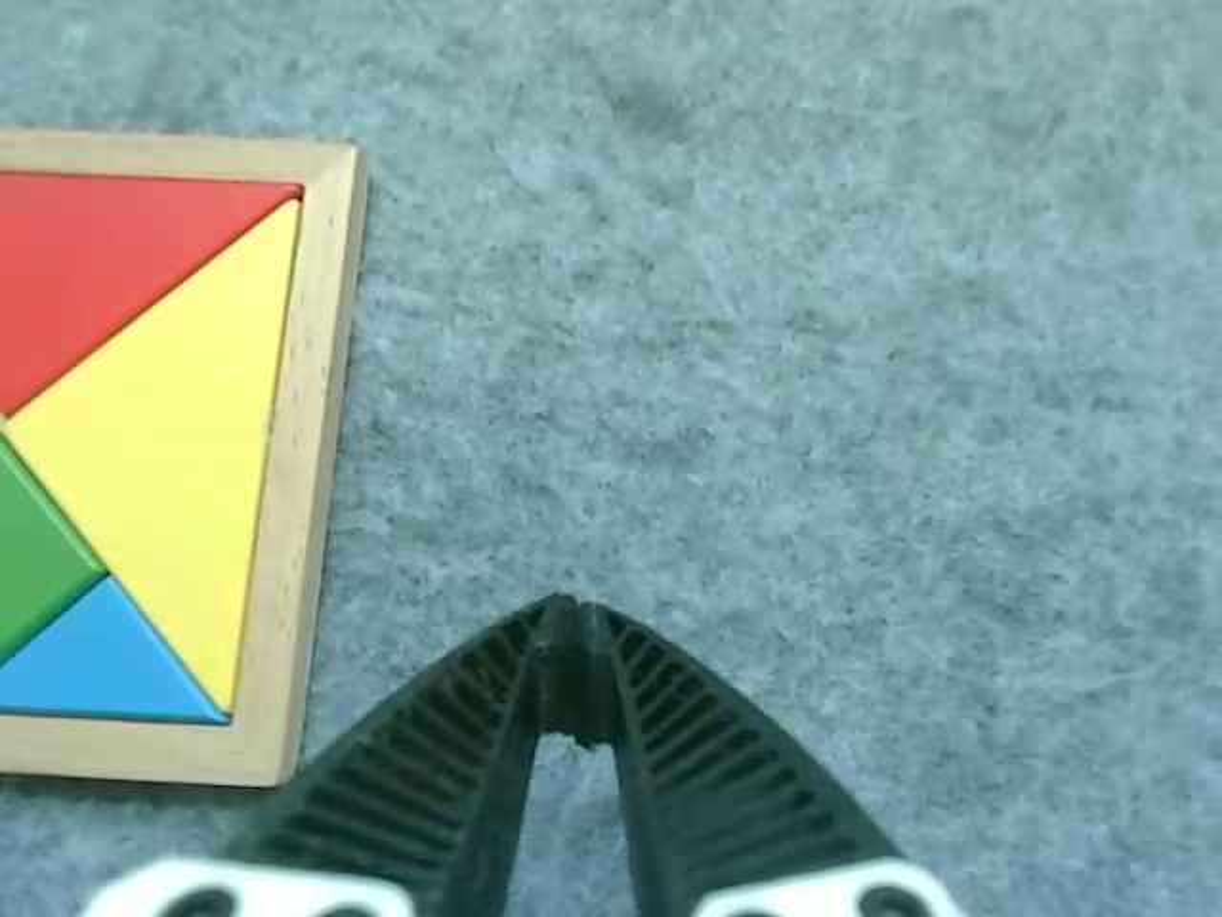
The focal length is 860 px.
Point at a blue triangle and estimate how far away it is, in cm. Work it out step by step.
Location: (100, 660)
Edge pixels: (113, 716), (119, 585)
Size in pixels = √((119 − 113)² + (716 − 585)²) = 131 px
Actual size ≈ 2.2 cm
Depth = focal length × actual size / size in pixels = 860 × 2.2 / 131 = 14.4 cm
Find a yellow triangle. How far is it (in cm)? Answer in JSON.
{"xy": [146, 444], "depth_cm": 15.3}
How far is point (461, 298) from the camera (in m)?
0.169
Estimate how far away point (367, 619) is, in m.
0.157
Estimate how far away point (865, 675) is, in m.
0.153
